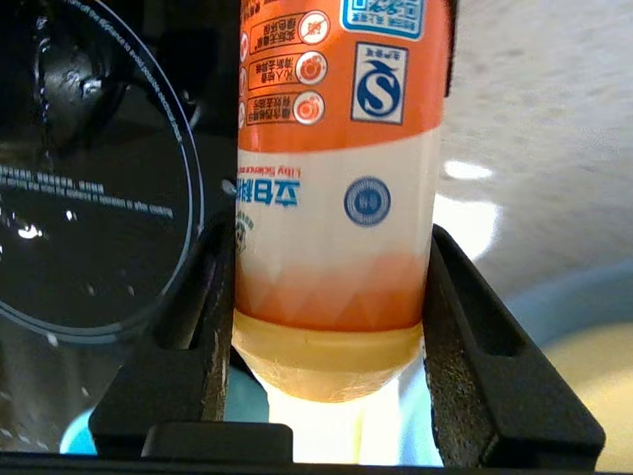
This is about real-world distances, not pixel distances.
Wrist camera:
Q: Distance, pixel (630, 33) to pixel (468, 233)?
A: About 8.8 centimetres.
Q: Find the depth of pixel (496, 121).
A: About 17.3 centimetres.
Q: is pixel (468, 233) further away than 9 centimetres from cam
Answer yes or no.
A: Yes.
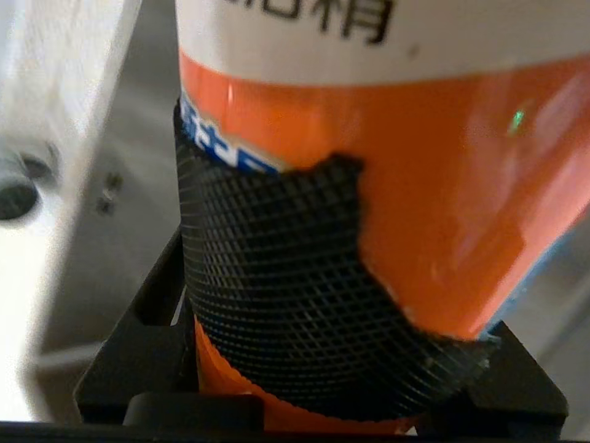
Q: Distance, pixel (129, 270) to pixel (98, 64)?
A: About 22.8 centimetres.
Q: Find the depth of pixel (34, 155).
A: About 38.5 centimetres.
Q: is pixel (83, 157) further away than 20 centimetres from cam
Answer yes or no.
A: Yes.
